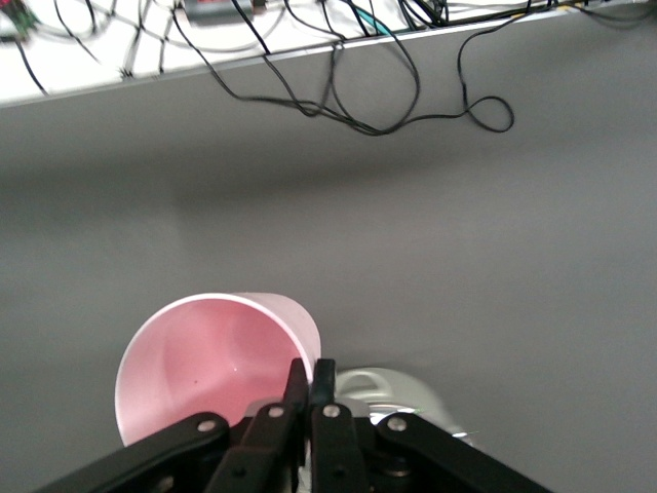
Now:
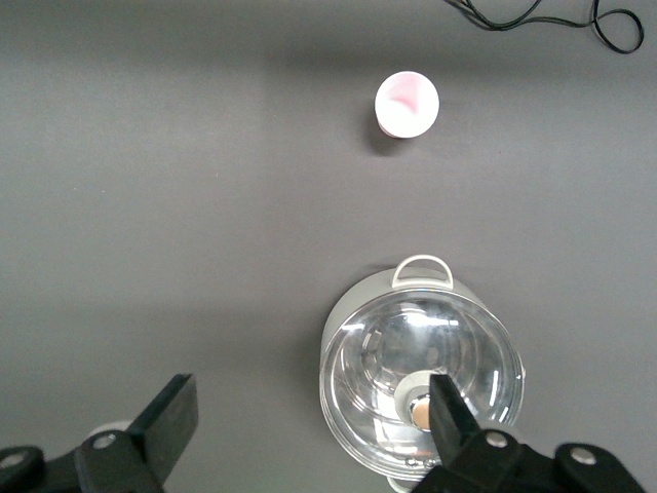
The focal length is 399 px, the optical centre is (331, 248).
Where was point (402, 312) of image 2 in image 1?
hidden
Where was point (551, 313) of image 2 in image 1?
[498, 377]
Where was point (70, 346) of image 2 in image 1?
out of view
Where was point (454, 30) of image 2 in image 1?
[345, 142]
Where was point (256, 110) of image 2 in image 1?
[178, 251]
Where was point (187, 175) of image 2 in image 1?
[124, 324]
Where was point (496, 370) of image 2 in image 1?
hidden
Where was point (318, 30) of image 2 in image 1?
[221, 167]
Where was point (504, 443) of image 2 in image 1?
on the gripper
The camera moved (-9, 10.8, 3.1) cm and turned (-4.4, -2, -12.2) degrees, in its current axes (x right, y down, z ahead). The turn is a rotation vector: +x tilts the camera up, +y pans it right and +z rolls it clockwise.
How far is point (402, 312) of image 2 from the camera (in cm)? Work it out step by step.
Same point in image 1: hidden, so can't triangulate
Depth by eye ≈ 55.6 cm
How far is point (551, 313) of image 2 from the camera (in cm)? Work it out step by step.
Same point in image 1: (498, 377)
Lens distortion: small
Without the rotation = (498, 377) rotated by (4.4, 2, 12.2) degrees = (482, 379)
Shift in x = 482 − 551 = -69 px
Pixels from centre = 482 − 331 = 151 px
Depth = (focal length × move right − pixels from centre × move ahead) / shift = (399 × (-9) − 151 × 3.1) / (-69) = (-3591 − 468.1) / (-69) = -4059.1 / (-69) = 58.8 cm
